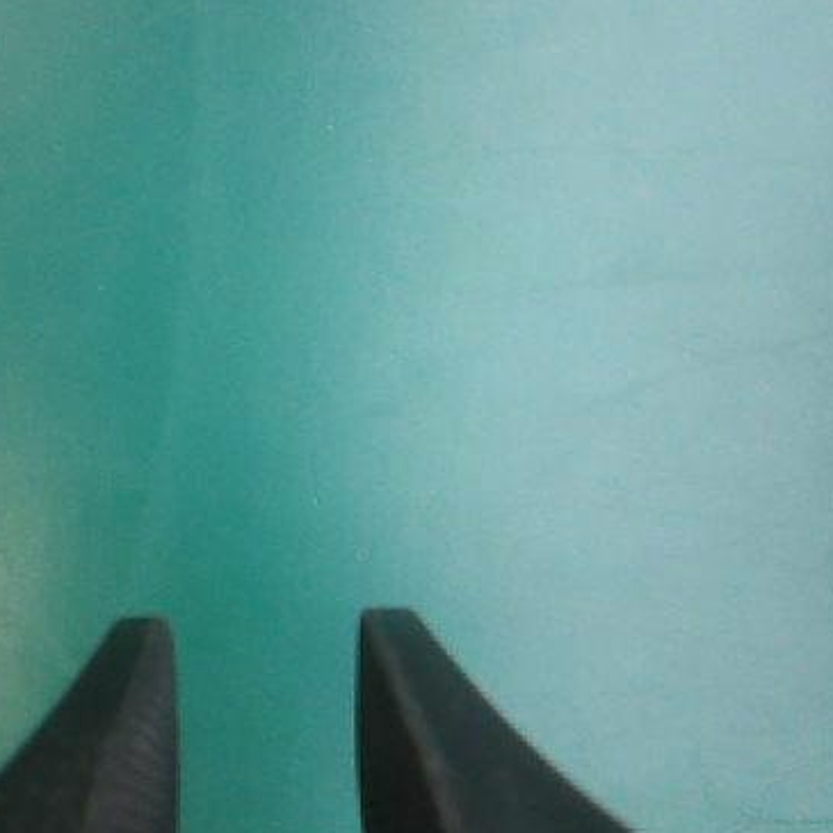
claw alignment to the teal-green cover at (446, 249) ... right 0.044m / up 0.012m
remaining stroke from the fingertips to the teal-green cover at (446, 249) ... 0.155m
